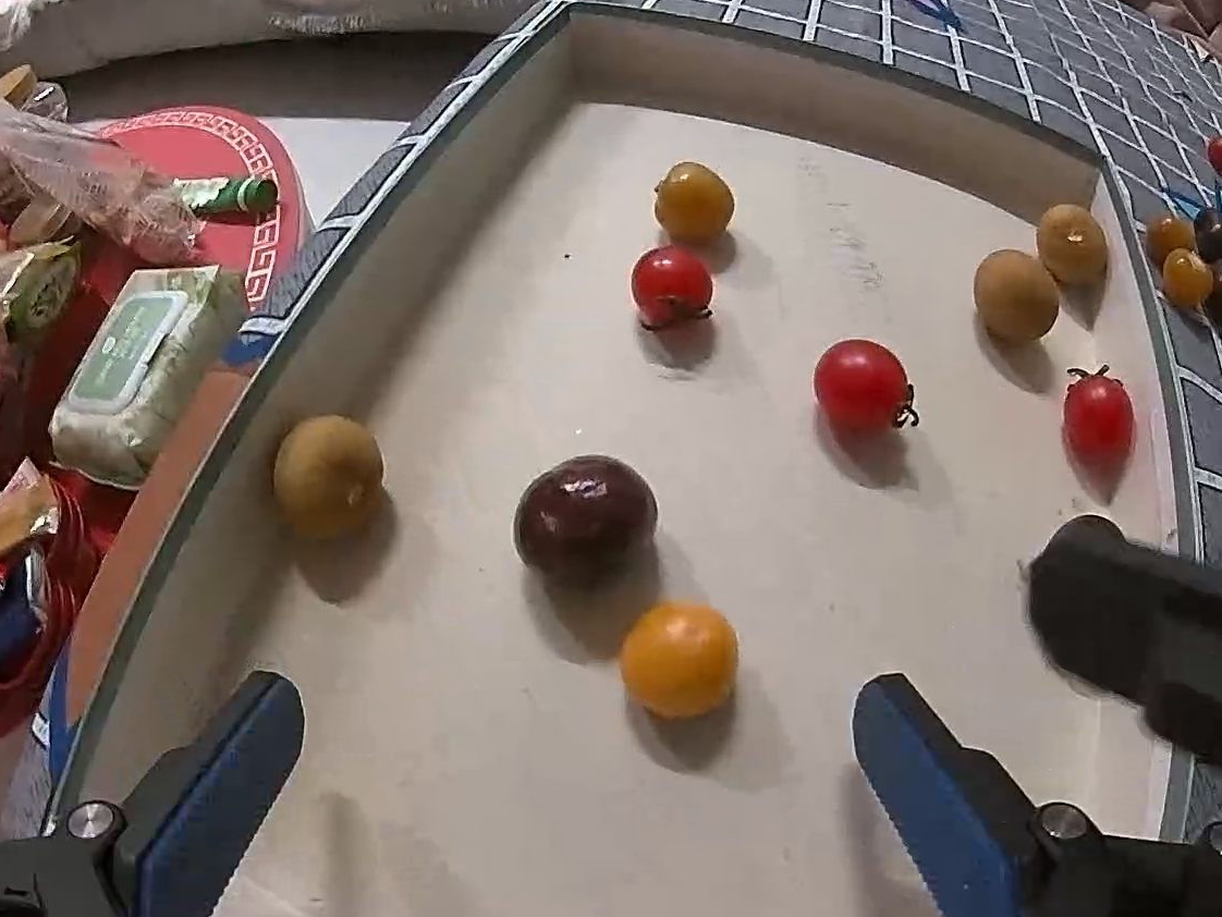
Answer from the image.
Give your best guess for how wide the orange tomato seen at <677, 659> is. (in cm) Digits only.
2.2
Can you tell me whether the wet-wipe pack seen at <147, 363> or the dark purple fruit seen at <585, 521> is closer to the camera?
dark purple fruit
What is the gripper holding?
The gripper isn't holding anything.
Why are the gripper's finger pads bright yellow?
They aren't yellow; they're blue.
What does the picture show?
An open gripper is over a shallow pale box with small round fruits and tomatoes scattered in it, with packages and a grid-patterned cloth around it.
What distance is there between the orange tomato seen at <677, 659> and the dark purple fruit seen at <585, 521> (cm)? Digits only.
3.0
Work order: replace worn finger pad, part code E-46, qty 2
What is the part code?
The part code is E-46.
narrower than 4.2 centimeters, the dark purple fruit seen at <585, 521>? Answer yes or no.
Yes.
